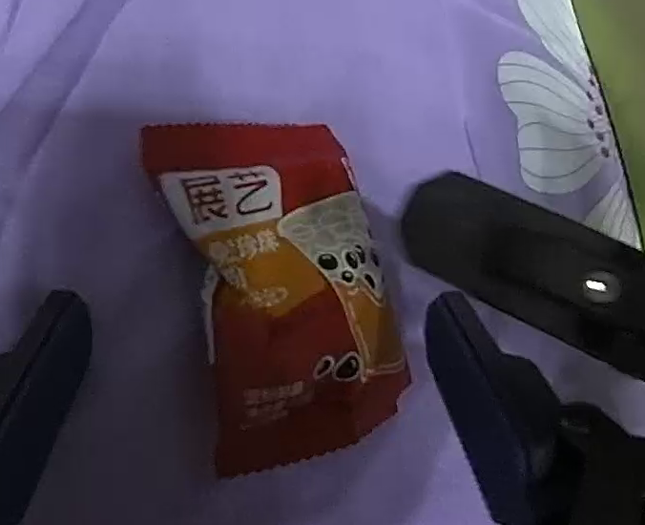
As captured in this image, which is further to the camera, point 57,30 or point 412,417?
point 412,417

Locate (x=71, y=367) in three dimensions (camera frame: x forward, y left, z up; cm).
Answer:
(9.8, 4.4, -2.0)

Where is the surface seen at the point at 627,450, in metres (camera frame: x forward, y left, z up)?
(0.072, -0.043, -0.028)

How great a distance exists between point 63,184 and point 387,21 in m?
0.136

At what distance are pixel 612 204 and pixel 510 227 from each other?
0.635 ft

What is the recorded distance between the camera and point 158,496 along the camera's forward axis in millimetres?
118

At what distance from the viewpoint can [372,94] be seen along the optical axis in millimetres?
187

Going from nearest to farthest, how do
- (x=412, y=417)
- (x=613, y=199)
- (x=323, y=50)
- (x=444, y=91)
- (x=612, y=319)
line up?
(x=612, y=319), (x=412, y=417), (x=323, y=50), (x=444, y=91), (x=613, y=199)

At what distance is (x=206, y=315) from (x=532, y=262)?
0.226 feet

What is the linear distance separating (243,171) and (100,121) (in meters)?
0.038

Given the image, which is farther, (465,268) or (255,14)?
(255,14)

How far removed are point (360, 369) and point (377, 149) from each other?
78 mm

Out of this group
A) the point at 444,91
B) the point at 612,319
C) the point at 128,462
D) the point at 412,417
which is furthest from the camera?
the point at 444,91

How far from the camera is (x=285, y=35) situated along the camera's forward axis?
0.174 meters

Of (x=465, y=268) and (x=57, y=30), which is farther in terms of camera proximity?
(x=57, y=30)

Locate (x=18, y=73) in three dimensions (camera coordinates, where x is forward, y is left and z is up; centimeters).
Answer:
(12.3, 7.4, 4.4)

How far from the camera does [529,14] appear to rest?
10.50 inches

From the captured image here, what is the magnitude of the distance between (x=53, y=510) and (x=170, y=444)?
30mm

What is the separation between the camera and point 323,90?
0.578 ft

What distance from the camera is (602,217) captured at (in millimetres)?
245

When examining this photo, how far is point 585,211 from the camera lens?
9.36 inches

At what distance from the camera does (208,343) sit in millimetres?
124

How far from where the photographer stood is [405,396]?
0.526 ft
